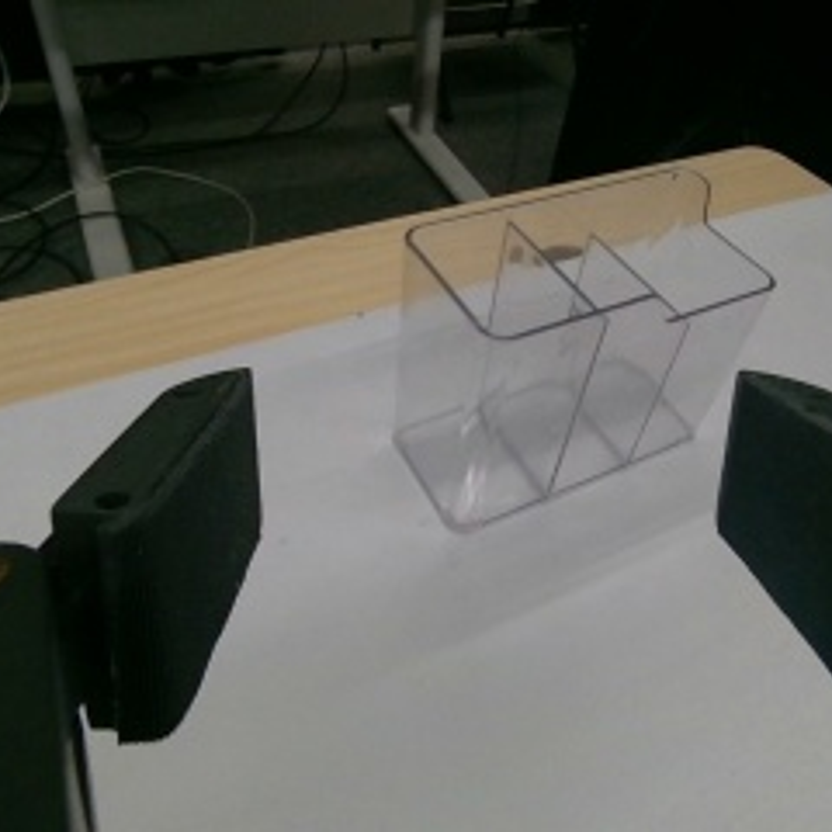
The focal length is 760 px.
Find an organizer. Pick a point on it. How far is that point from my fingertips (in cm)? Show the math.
Where the fingertips would meet: pixel (510, 429), depth ≈ 11.2 cm
Organizer: pixel (577, 355), depth ≈ 24.2 cm
Forward = object depth - fingertip depth = 24.2 - 11.2 = 13.0 cm
Right of the fingertips ≈ 3.3 cm
Down from the fingertips ≈ -2.2 cm
Distance = √(forward² + right² + down²) = √(13.0² + 3.3² + (-2.2)²) = 13.6 cm
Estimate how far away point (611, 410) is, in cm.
27.9
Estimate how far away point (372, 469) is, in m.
0.309
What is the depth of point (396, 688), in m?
0.248
